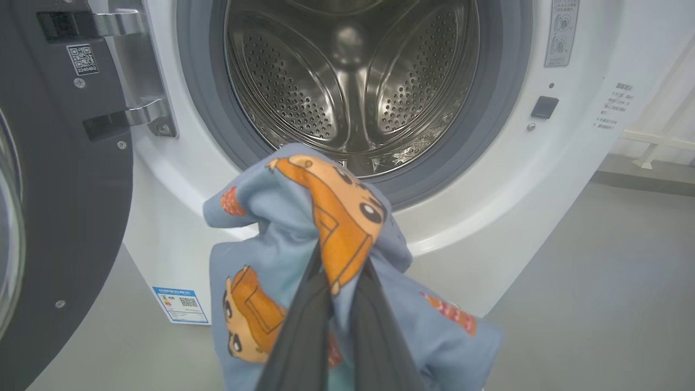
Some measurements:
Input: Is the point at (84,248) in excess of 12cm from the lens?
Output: Yes.
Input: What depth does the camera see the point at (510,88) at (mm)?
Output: 260mm.
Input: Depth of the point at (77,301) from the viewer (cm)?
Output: 22.4cm.
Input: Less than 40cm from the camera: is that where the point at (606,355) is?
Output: No.
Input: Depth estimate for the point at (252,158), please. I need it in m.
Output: 0.297m.
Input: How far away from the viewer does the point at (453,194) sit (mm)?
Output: 336mm.
